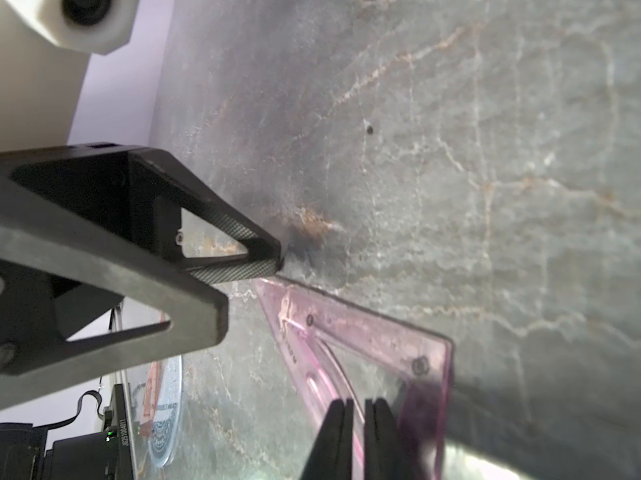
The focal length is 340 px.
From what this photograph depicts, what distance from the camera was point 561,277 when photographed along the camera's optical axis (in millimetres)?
66

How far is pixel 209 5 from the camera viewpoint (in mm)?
352

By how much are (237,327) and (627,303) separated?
0.179 m

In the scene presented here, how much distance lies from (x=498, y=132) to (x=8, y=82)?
0.138 meters

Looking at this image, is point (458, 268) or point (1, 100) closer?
point (458, 268)

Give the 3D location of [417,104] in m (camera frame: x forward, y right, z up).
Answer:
(0.103, 0.031, 0.040)

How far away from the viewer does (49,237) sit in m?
0.095

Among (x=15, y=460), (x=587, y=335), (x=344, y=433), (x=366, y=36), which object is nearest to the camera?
(x=587, y=335)

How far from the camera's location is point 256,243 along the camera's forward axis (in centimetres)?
14.8

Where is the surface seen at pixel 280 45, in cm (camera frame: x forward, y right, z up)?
(19.4, -2.2, 10.5)

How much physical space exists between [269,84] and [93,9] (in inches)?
4.06

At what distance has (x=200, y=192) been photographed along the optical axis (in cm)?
15.0

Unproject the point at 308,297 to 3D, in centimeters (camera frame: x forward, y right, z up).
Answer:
(14.2, -0.4, -2.2)

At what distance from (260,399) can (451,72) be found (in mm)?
152

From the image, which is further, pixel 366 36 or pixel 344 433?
pixel 366 36

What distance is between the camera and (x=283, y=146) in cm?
17.6

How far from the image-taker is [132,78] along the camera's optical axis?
1.934ft

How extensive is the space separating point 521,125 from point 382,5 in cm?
7.7

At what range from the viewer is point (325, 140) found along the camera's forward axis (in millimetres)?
145

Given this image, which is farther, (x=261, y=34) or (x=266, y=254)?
(x=261, y=34)

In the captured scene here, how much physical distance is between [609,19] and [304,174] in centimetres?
11.5

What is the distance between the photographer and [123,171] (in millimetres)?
154

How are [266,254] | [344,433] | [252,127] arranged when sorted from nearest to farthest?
[344,433] < [266,254] < [252,127]
